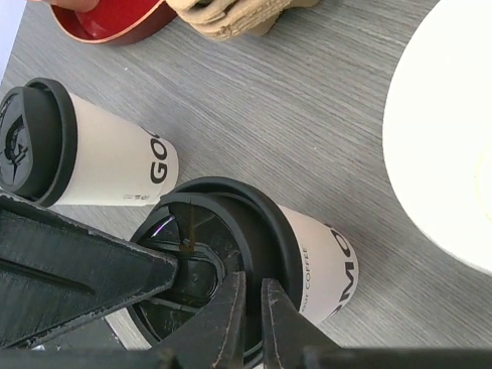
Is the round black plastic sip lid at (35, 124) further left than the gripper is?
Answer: yes
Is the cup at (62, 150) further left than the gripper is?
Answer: yes
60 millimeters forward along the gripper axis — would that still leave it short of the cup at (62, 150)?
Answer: yes
